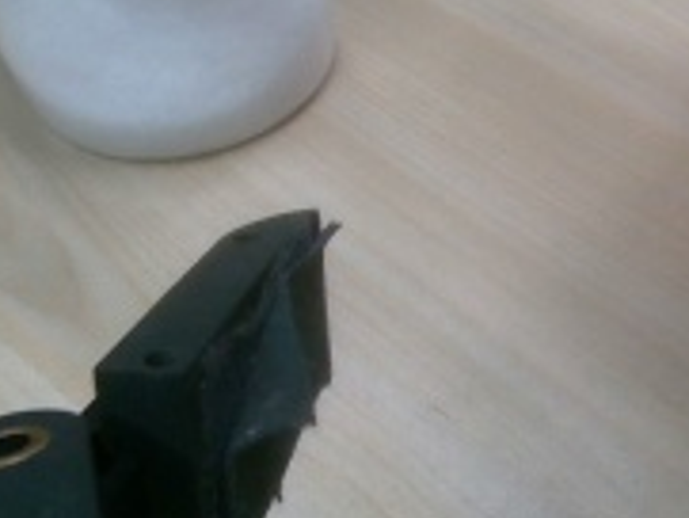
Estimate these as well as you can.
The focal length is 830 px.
<question>Tell me how far into the scene the point at (32, 55) sits, measured from the camera. Use centimeters.</question>
<answer>19.4 cm</answer>
<question>Based on this photo, what's the distance between the point at (454, 158) and the point at (32, 55)? Use centimeters.</question>
<answer>9.6 cm</answer>
<question>How far is the point at (135, 287) from where the picture was taken? Use centimeters.</question>
<answer>19.0 cm</answer>
<question>8.1 cm: is the point at (119, 108) farther than that from the camera?</question>
<answer>yes</answer>
<question>the camera and the point at (454, 158) less than 14 cm apart?</question>
<answer>no</answer>
